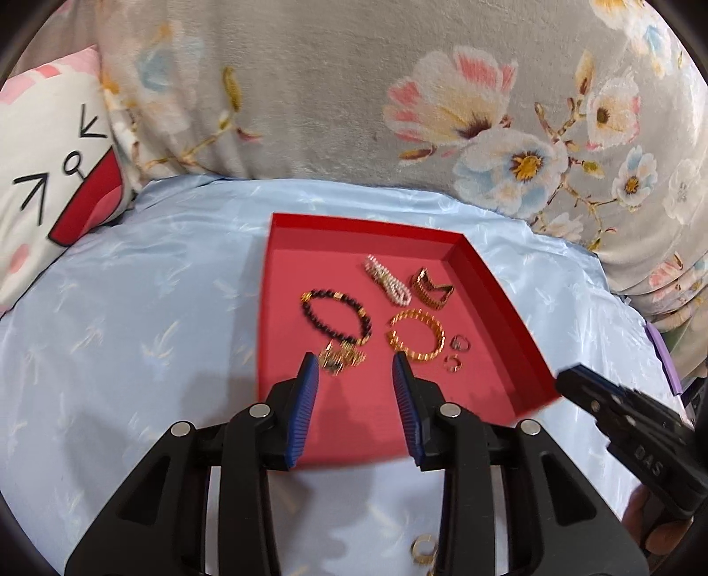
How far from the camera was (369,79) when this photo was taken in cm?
28.3

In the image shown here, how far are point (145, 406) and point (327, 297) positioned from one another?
196 mm

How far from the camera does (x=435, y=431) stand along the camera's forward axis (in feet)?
0.239

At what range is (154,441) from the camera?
5.07 inches

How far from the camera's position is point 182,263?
25.4 cm

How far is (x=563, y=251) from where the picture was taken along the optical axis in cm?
46.7

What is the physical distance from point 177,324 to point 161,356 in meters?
0.035

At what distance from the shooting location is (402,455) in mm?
171

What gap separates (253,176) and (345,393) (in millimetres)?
359

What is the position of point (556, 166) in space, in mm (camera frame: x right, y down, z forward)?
(364, -218, 353)

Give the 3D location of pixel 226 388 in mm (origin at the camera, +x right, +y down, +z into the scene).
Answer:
(-96, 76, 179)

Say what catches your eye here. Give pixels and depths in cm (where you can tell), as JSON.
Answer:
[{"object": "gold cuff", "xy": [416, 336], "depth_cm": 25.8}, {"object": "small gold hoop earring", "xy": [452, 363]}, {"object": "floral blanket", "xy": [354, 89], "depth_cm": 29.5}, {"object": "silver ring", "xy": [460, 342]}, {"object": "blue cloth", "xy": [132, 332], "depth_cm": 18.3}, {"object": "black charm", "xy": [341, 356], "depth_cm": 22.3}]

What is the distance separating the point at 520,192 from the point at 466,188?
11.2 centimetres

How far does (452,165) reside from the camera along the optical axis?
0.390m

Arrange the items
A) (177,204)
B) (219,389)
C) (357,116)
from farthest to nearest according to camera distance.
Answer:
(357,116) > (177,204) > (219,389)

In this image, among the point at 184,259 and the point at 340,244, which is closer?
the point at 184,259

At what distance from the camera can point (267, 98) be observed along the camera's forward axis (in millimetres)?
294
